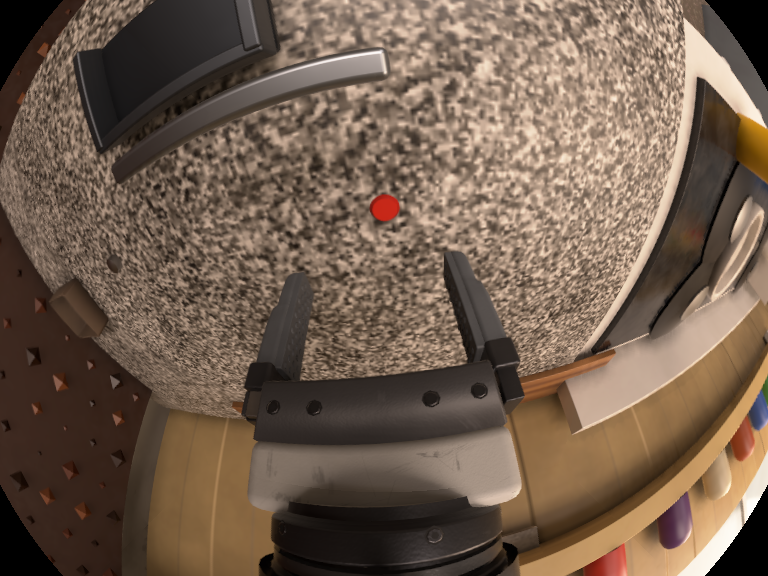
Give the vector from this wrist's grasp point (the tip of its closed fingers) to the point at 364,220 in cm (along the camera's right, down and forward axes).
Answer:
(-1.0, -4.4, 6.2)

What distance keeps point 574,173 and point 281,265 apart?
0.27m

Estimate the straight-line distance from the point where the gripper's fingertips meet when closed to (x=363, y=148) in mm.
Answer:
88

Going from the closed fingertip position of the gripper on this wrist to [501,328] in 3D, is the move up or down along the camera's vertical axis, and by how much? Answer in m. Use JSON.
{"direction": "down", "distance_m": 0.022}

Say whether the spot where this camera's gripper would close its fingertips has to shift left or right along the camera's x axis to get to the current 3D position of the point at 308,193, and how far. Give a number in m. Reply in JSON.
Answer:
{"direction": "left", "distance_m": 0.050}

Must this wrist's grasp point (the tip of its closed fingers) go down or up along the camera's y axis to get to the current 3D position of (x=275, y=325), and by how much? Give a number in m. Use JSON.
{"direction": "down", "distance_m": 0.023}

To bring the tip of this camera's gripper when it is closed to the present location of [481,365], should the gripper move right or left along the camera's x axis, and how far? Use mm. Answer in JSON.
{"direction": "right", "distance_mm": 32}

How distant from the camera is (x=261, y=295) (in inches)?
9.50

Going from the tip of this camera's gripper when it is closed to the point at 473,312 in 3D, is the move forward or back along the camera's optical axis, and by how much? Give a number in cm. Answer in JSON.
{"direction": "back", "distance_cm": 3.7}

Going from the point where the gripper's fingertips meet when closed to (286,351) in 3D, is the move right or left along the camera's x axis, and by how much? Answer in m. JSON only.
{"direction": "left", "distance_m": 0.033}

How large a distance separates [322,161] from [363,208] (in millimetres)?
46

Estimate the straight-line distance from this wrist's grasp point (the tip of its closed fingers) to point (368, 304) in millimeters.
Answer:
129

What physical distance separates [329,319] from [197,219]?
16.6 cm

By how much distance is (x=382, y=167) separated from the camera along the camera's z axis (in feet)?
0.54

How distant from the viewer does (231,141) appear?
13.9 centimetres

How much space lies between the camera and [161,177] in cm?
14.4

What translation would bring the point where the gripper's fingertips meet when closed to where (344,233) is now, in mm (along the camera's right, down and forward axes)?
(-27, -36, 69)

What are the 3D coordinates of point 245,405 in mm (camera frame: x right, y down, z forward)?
(-47, 40, 74)

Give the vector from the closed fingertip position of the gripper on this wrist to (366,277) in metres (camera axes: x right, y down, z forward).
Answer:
(-0.011, -0.002, 0.102)

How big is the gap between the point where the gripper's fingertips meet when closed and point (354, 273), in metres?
0.10
